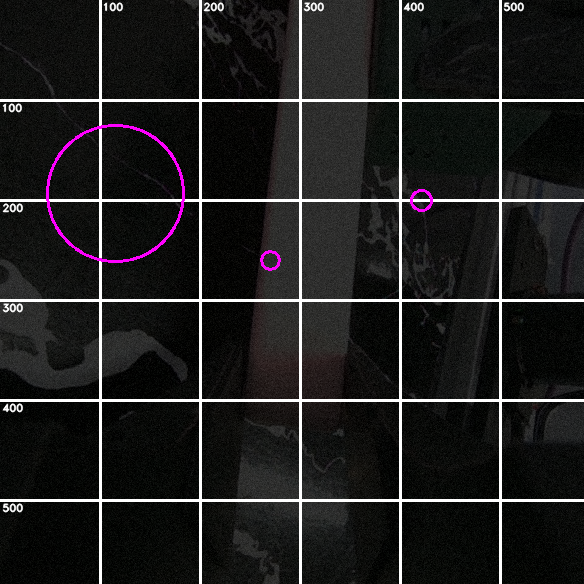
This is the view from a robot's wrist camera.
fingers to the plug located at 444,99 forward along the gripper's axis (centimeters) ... 5.6
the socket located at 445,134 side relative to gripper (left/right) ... right
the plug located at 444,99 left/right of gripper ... right
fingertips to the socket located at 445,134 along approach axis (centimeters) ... 6.1
